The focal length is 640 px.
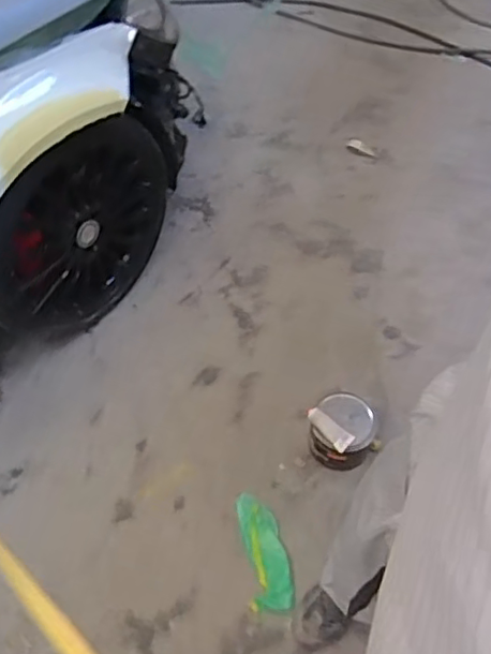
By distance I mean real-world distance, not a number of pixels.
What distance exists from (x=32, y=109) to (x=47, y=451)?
2.771ft

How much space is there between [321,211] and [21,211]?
973 mm

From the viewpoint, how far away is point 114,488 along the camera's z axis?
161.4cm

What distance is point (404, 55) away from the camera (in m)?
2.509

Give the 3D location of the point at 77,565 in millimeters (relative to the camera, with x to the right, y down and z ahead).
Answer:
(-380, 540, 1425)

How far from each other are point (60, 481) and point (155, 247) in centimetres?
74.1

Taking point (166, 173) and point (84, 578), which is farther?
point (166, 173)

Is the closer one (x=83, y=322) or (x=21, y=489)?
(x=21, y=489)

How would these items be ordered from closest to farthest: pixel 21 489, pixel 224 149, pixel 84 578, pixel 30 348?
1. pixel 84 578
2. pixel 21 489
3. pixel 30 348
4. pixel 224 149

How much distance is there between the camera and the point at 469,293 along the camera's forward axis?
71.84 inches

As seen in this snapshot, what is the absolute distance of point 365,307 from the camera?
1.824 meters

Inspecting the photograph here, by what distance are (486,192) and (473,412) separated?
6.825 feet

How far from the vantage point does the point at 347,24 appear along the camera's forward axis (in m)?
2.593

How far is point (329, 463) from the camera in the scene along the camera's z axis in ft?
5.113

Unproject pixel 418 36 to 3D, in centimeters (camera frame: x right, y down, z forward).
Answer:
(68.5, -114.9, 256.1)

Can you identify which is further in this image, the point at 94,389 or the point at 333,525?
the point at 94,389

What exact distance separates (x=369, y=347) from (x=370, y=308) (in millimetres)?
128

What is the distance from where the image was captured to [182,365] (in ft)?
5.879

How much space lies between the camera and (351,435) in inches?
58.64

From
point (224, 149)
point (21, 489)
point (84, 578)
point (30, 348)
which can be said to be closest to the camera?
point (84, 578)

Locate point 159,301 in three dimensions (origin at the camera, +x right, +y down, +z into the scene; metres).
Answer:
(-0.251, -0.073, 1.838)

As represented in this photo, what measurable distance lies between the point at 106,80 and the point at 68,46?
4.44 inches

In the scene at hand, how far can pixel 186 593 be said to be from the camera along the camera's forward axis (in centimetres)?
144.9
